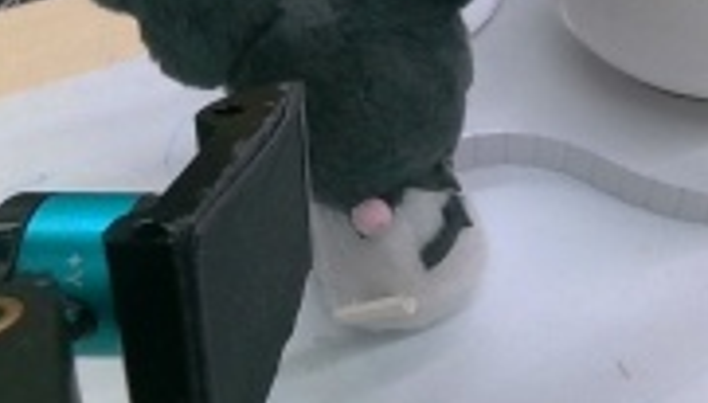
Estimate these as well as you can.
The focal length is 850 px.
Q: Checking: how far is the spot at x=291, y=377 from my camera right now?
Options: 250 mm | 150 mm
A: 250 mm
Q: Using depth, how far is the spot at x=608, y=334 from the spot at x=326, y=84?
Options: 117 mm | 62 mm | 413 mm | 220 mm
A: 117 mm
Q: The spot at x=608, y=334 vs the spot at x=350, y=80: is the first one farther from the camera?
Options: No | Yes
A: Yes
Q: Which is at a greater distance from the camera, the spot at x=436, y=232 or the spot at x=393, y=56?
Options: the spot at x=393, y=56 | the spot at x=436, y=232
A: the spot at x=436, y=232
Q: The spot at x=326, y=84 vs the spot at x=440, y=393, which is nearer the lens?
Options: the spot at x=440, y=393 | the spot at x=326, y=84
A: the spot at x=326, y=84
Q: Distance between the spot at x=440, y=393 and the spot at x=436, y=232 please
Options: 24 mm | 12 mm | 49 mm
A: 49 mm
